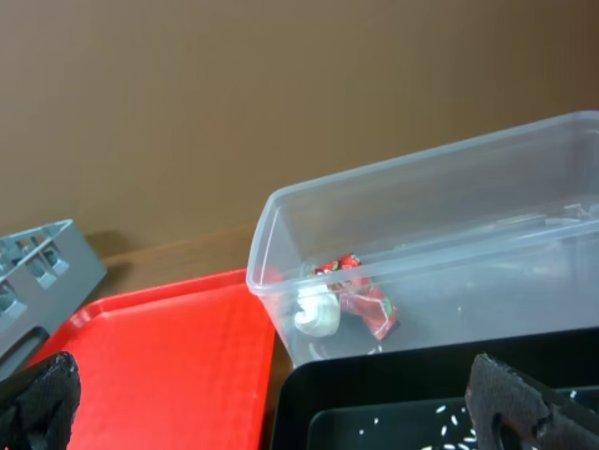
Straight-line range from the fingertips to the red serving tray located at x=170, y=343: 0.365 m.
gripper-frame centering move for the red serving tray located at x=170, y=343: 0.111 m left, then 0.223 m down.
